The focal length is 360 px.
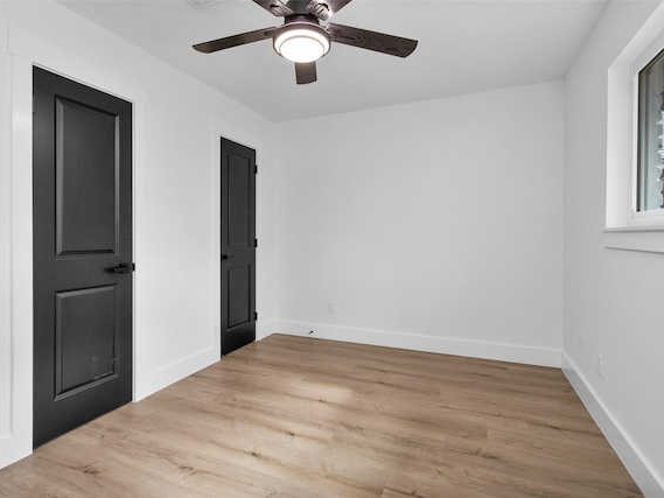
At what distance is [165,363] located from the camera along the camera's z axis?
2.92 m

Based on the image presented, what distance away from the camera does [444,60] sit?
2945 millimetres

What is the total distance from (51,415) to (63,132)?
1714 millimetres

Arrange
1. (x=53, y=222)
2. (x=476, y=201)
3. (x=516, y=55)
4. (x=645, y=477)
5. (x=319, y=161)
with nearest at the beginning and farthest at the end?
1. (x=645, y=477)
2. (x=53, y=222)
3. (x=516, y=55)
4. (x=476, y=201)
5. (x=319, y=161)

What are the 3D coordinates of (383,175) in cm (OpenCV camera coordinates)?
(57, -82, 405)

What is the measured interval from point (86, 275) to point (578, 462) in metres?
3.08

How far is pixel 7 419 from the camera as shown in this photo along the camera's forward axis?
6.17 ft

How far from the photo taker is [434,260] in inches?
151

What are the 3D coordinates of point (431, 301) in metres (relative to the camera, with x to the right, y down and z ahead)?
(1.04, 0.55, 3.86)

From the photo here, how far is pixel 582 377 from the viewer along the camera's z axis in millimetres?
2751

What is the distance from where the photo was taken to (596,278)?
8.07 ft

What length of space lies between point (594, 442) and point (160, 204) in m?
3.33

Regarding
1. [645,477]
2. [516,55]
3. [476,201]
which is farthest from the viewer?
[476,201]

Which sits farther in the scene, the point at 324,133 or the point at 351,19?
the point at 324,133

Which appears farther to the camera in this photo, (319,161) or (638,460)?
(319,161)

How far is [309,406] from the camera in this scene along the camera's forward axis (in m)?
2.60

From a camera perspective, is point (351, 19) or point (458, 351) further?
point (458, 351)

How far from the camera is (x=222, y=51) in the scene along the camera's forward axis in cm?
272

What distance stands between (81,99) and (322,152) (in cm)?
257

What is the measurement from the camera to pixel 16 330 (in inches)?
75.5

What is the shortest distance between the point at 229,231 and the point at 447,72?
2538 mm

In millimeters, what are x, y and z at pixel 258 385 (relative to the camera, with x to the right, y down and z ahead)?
(-606, 1121, 2948)

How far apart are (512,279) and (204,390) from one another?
297 centimetres
